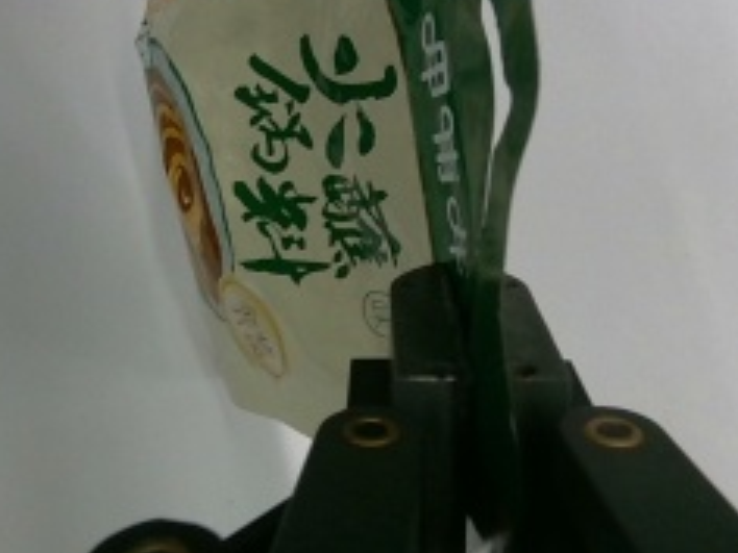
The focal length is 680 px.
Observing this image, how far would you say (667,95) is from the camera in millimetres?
267

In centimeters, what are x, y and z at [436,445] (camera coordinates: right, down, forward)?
(0.8, 1.9, 7.7)

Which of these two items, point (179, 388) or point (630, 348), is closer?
point (179, 388)

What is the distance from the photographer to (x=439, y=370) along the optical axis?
3.12 inches

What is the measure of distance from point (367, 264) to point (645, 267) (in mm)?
160

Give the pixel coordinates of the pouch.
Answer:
(314, 170)

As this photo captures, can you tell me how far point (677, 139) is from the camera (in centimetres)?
26.4

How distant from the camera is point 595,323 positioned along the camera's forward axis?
9.69 inches

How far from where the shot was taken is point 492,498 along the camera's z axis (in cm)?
7.7

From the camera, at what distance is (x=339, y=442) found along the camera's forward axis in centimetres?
6.9

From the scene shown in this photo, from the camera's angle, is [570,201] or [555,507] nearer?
[555,507]

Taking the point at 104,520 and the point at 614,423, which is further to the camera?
the point at 104,520

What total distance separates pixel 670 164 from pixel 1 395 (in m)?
0.25

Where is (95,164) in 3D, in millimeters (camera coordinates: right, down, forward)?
(-91, -38, 231)

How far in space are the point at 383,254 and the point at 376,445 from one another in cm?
6.1

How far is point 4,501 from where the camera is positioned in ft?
0.69

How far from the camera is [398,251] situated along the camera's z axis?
0.12 m
